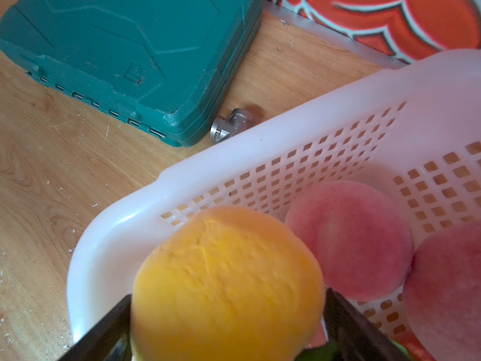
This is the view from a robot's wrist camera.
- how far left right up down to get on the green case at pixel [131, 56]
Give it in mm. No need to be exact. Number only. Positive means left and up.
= 97, 97
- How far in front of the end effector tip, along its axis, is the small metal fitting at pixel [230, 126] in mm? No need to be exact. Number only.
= 158
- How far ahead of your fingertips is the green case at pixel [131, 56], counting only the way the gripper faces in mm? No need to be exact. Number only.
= 166
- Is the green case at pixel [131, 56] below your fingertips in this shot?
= no
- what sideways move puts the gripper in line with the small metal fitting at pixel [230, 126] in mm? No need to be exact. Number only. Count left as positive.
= 3
